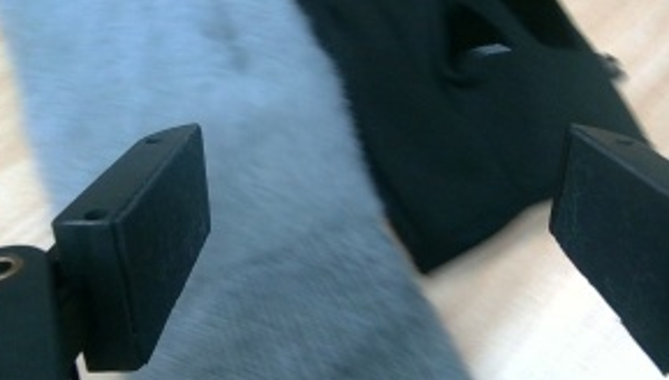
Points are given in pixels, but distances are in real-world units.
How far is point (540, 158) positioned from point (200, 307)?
11.6 centimetres

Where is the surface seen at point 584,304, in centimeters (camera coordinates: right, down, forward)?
(7.8, 3.6, 15.6)

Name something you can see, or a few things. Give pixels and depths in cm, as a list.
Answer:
- black glove (457, 61): 17.2 cm
- mitten (278, 218): 15.8 cm

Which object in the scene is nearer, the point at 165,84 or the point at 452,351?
the point at 452,351

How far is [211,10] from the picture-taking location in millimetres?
187

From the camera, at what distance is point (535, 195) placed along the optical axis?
15.6 centimetres

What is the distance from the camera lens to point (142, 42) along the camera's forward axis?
0.181 metres

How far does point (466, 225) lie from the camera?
0.153 meters

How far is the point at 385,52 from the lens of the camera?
0.574 feet

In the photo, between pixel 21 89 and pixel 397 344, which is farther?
pixel 21 89

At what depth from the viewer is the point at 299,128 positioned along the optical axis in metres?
0.169

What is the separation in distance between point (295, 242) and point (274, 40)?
3.00 inches

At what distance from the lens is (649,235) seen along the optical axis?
0.257ft

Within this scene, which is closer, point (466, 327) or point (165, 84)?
point (466, 327)

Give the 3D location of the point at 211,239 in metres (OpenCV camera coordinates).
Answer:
(-0.038, 0.015, 0.157)

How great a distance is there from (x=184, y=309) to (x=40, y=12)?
12.9 centimetres

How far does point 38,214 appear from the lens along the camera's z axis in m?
0.171

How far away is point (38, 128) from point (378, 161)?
12.0cm
